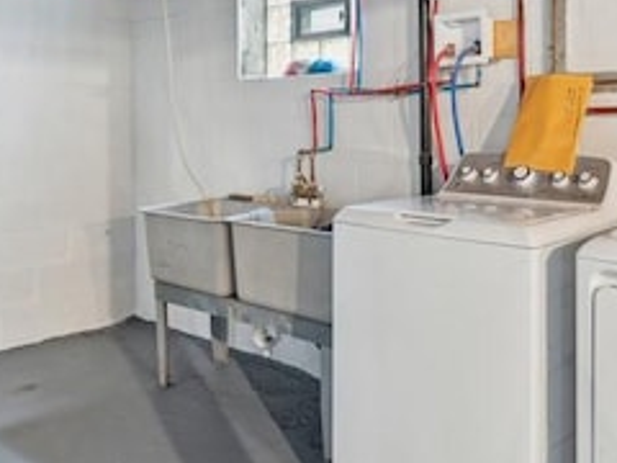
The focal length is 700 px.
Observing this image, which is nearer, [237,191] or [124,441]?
[124,441]

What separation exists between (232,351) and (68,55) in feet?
6.26

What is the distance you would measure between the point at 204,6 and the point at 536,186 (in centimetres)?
232

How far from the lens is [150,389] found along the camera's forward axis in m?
3.30

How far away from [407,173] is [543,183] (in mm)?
827

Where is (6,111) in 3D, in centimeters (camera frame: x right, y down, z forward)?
(-161, -66, 380)

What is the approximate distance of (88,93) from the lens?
4085 mm

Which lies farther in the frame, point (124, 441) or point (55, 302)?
point (55, 302)

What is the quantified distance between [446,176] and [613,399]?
1281 mm

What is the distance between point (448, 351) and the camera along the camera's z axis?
1.83 meters

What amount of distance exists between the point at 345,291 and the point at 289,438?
96cm

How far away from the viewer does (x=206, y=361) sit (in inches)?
145

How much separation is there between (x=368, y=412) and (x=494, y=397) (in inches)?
17.9

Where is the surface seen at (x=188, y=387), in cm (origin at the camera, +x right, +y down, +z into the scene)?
(-54, 69, 334)

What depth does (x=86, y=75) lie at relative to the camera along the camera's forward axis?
406 centimetres

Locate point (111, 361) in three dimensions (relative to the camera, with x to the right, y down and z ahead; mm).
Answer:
(-983, 635, 3695)

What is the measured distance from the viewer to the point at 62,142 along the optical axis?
403 cm

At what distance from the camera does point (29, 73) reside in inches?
151

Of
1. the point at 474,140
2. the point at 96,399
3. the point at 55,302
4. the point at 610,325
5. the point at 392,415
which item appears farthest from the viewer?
the point at 55,302

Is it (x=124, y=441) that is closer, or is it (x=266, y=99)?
(x=124, y=441)

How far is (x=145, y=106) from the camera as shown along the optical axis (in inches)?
165

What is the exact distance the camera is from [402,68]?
2802 millimetres

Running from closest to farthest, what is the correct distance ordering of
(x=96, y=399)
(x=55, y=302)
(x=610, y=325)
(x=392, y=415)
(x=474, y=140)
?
(x=610, y=325)
(x=392, y=415)
(x=474, y=140)
(x=96, y=399)
(x=55, y=302)
